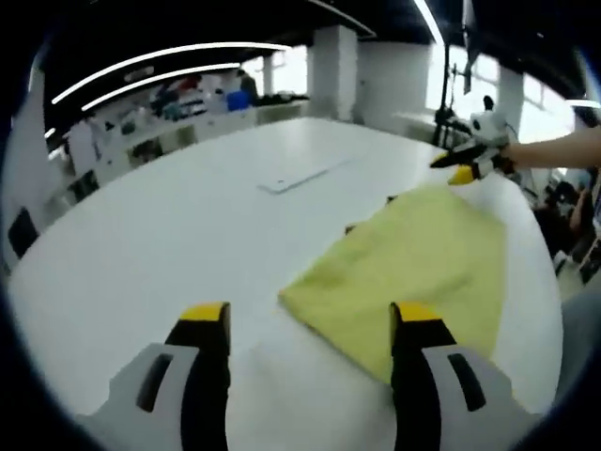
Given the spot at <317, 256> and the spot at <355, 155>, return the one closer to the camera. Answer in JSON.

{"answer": "spot at <317, 256>"}

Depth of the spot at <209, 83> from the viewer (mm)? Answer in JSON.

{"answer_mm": 4178}

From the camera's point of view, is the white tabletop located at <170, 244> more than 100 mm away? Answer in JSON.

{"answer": true}

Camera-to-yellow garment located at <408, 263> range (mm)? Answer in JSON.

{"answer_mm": 204}

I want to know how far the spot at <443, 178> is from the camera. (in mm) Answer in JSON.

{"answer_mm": 423}

